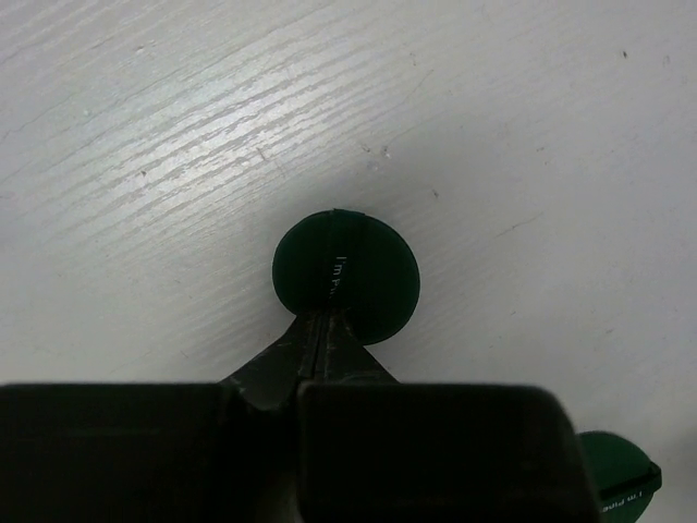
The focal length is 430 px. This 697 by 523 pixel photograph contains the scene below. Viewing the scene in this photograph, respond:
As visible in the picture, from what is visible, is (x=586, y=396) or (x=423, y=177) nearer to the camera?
(x=423, y=177)

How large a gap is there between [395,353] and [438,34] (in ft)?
0.36

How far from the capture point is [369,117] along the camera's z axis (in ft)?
0.46

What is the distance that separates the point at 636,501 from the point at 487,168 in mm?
153

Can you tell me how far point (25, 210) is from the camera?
134mm

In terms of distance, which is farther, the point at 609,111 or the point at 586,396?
the point at 586,396

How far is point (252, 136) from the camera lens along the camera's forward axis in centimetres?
13.8

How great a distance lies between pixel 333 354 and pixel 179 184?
0.265 ft

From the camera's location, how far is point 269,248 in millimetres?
146

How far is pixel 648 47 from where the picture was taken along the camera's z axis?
0.15 metres

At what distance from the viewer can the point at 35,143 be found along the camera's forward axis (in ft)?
0.43

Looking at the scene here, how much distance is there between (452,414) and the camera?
0.03m

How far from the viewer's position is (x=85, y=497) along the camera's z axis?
29 millimetres

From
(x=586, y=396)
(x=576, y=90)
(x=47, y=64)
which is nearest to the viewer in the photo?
(x=47, y=64)

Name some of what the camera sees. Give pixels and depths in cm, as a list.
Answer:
- dark-green disc (349, 271): 13.7 cm

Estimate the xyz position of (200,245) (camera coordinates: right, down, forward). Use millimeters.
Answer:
(-47, -7, 143)

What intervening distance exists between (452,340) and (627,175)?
0.09 meters

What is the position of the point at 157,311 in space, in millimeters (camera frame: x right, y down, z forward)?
(-62, 15, 145)
